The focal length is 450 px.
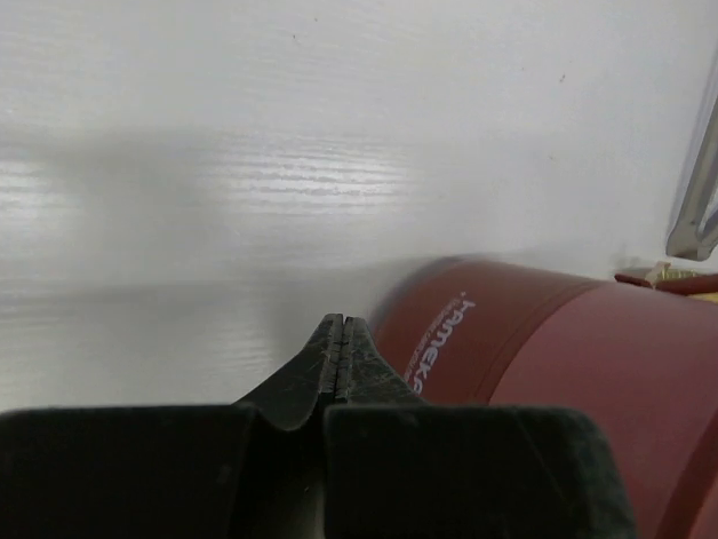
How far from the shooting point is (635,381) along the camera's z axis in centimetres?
13.9

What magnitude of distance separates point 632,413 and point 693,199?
0.322m

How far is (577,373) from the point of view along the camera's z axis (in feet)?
0.498

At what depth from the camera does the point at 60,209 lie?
0.558 feet

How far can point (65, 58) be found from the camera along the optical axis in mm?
164

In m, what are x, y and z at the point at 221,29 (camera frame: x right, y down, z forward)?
(-0.058, -0.100, 0.187)

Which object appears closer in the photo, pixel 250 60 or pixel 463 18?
pixel 250 60

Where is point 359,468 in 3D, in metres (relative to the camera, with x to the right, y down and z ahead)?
(0.000, 0.014, 0.032)

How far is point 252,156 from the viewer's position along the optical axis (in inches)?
7.94

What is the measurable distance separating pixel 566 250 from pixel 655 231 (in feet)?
0.370

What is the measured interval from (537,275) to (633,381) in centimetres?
8.5

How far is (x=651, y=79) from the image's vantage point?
0.331 metres

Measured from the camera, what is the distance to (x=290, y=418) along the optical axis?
6.9 cm

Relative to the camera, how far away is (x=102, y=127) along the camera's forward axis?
0.172 meters

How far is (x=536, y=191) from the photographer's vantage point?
0.957 feet

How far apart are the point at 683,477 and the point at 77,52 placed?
238mm

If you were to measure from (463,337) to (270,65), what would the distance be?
147 millimetres

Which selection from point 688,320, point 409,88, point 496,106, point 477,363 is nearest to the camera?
point 688,320

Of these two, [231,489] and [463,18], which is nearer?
[231,489]

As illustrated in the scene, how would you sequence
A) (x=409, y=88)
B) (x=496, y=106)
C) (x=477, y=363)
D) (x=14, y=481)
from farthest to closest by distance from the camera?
1. (x=496, y=106)
2. (x=409, y=88)
3. (x=477, y=363)
4. (x=14, y=481)

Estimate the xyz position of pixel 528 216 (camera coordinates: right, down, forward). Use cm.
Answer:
(11.1, -3.4, 29.2)

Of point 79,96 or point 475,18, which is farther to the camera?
point 475,18

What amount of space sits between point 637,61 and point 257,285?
1.031 feet
